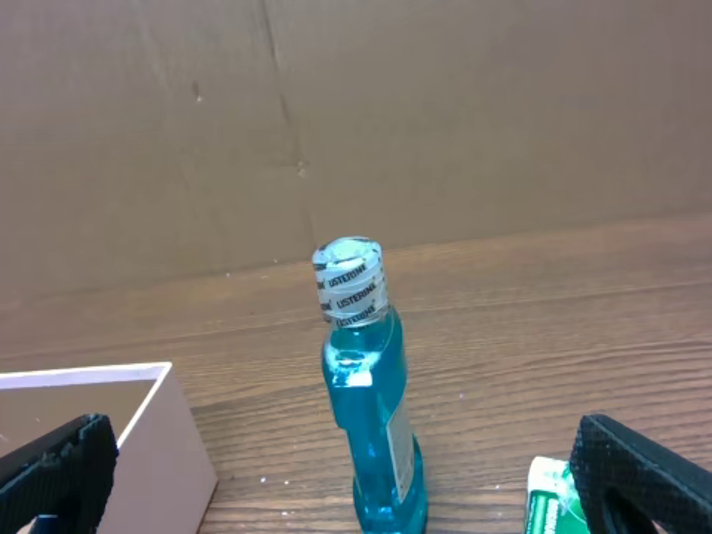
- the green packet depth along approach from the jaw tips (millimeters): 101
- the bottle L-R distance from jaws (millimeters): right: 10
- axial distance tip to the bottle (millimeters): 100
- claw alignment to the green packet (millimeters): right: 111, down: 143
